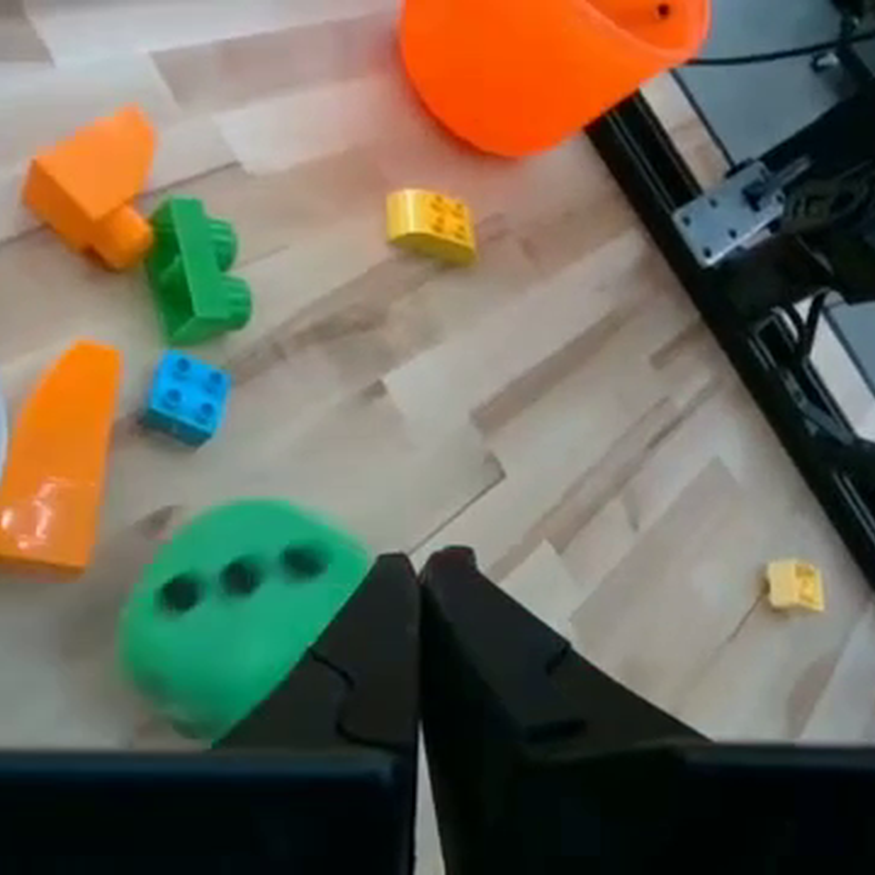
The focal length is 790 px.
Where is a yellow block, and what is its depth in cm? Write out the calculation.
Position in the image: (428, 217)
Opposite edges: (386, 213), (471, 234)
Size in pixels = √((471 - 386)² + (234 - 213)²) = 88 px
Actual size ≈ 5.4 cm
Depth = focal length × actual size / size in pixels = 790 × 5.4 / 88 = 48.5 cm
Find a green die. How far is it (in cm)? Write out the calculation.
Position in the image: (249, 582)
Opposite edges: (153, 698), (305, 514)
Size in pixels = √((305 - 153)² + (698 - 514)²) = 239 px
Actual size ≈ 8.2 cm
Depth = focal length × actual size / size in pixels = 790 × 8.2 / 239 = 27.1 cm
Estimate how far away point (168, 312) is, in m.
0.37
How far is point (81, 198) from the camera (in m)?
0.35
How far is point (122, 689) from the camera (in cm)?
32.0
